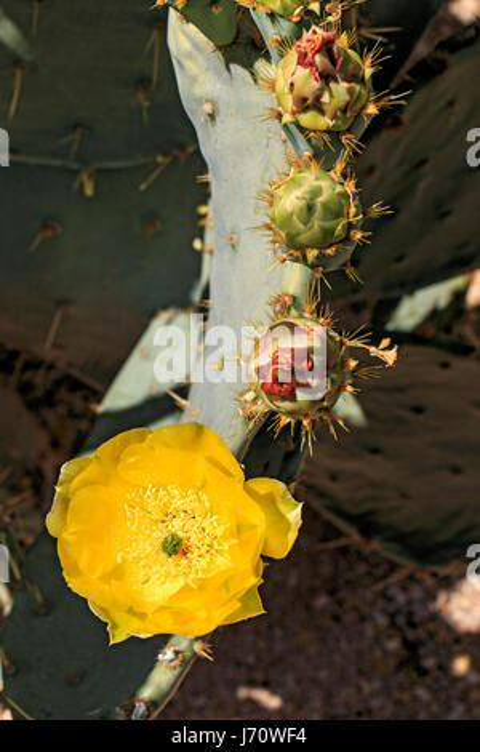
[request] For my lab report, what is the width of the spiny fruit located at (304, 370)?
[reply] 0.038 m
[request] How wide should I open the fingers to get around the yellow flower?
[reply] 0.076 m
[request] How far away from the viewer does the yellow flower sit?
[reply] 0.445 m
